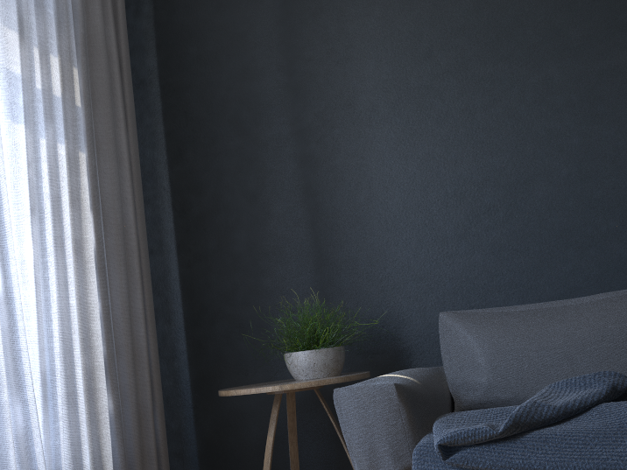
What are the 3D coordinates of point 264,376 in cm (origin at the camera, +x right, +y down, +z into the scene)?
(-22, 63, 348)

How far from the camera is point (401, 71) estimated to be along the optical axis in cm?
344

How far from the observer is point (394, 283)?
3.36 metres

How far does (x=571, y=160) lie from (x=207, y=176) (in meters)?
1.62

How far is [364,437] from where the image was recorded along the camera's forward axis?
94.8 inches

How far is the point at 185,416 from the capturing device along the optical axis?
3.57 m

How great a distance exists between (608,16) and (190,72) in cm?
189

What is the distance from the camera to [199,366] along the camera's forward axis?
11.7 ft

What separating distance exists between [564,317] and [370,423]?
2.86 feet

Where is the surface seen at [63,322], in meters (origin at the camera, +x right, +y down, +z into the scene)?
(-0.89, 0.31, 2.73)

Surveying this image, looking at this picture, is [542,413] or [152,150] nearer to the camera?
[542,413]

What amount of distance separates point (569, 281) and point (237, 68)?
1.77 meters

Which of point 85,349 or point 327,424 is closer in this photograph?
point 85,349

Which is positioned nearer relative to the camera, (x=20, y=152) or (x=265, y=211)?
(x=20, y=152)

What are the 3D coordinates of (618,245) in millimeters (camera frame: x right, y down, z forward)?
(1194, 40, 3113)

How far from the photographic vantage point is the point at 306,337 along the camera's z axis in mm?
2903

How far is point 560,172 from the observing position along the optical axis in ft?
10.5

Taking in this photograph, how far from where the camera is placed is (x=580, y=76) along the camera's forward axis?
10.6 feet

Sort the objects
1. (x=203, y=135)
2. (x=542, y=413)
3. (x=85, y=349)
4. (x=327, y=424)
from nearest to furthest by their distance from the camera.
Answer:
(x=542, y=413)
(x=85, y=349)
(x=327, y=424)
(x=203, y=135)

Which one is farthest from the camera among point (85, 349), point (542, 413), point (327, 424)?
point (327, 424)

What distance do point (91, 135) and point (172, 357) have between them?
1.15 m

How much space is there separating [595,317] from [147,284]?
1.78 meters

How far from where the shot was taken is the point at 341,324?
3.13 metres
